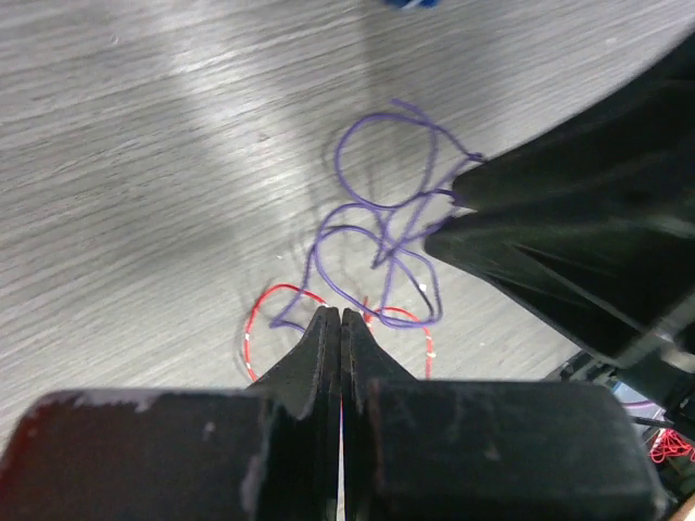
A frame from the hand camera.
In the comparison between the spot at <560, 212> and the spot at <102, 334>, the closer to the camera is the spot at <560, 212>.
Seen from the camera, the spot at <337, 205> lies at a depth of 0.187 meters.
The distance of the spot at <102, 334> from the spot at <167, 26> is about 0.109 meters.
